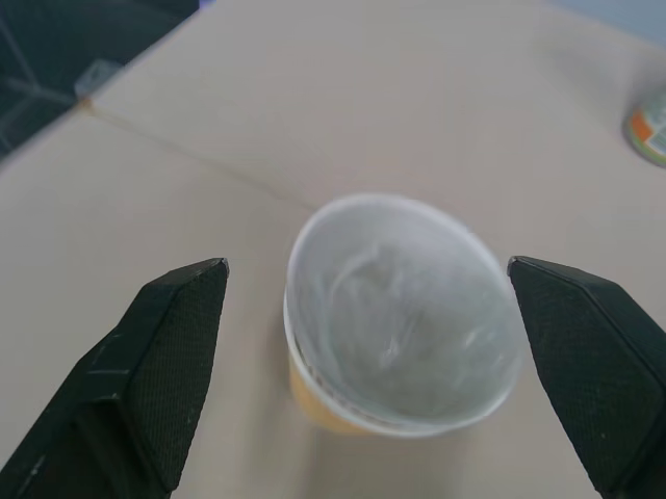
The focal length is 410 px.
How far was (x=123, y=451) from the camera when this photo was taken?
6.1 centimetres

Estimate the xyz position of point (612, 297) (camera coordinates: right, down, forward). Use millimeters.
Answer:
(49, 8, 71)

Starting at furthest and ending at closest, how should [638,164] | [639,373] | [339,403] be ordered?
[638,164] > [339,403] > [639,373]

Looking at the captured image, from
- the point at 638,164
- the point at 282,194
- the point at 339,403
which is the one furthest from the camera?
the point at 638,164

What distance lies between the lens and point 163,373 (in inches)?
2.62

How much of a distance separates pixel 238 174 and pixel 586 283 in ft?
0.752

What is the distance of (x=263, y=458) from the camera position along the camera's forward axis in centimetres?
18.3

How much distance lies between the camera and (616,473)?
0.208 ft

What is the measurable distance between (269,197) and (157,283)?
18.9 centimetres

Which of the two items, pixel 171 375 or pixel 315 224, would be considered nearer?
pixel 171 375

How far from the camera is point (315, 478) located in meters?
0.182

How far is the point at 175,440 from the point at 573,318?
0.075 m

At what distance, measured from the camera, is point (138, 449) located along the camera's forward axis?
61 millimetres

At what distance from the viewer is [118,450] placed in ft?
0.198

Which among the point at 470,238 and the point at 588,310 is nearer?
the point at 588,310

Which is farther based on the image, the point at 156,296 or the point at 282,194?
the point at 282,194

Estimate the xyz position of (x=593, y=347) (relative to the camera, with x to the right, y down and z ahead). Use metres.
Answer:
(0.045, 0.016, 0.069)

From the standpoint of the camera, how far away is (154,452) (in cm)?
6.3

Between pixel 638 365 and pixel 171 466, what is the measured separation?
0.248 feet

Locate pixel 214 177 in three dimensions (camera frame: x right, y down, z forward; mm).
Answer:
(-76, -48, 263)

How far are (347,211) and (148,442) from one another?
0.112 meters

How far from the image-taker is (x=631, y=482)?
0.062 m

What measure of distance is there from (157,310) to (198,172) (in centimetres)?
21.2
